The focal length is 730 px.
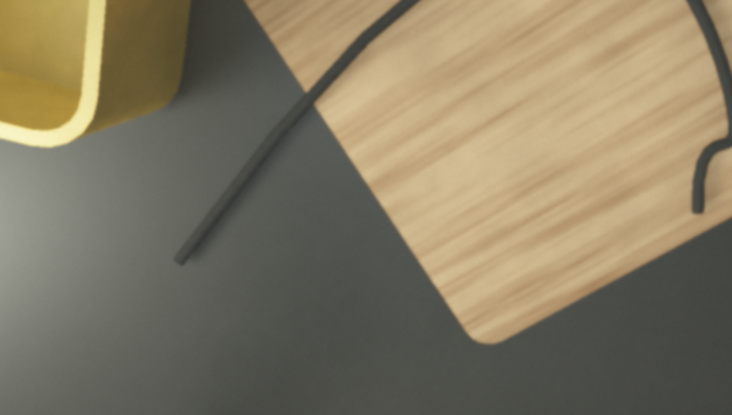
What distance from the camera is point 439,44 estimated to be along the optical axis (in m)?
0.339

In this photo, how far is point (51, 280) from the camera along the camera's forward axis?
40.1 cm

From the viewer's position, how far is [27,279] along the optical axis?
0.403m

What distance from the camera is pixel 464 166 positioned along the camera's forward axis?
352 mm

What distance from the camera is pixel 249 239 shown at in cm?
38.0

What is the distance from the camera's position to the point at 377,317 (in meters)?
0.382

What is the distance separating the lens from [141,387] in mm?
412

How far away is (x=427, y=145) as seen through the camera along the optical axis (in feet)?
1.156
